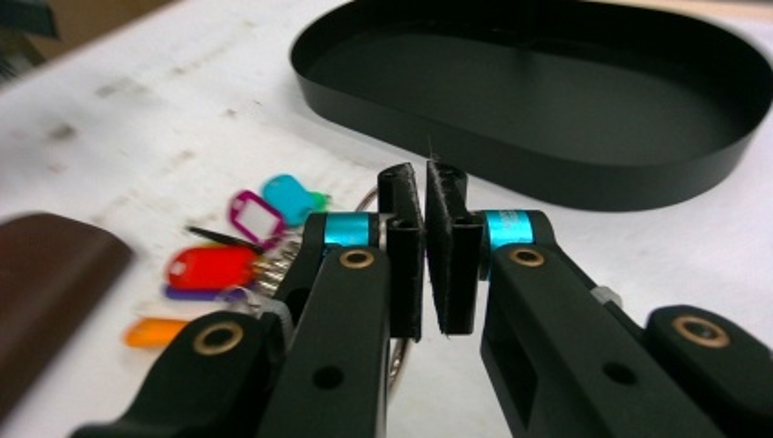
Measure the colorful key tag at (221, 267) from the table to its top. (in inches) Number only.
0.7
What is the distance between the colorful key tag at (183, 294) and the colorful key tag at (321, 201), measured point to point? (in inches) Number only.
3.2
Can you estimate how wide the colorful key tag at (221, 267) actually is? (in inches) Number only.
0.8
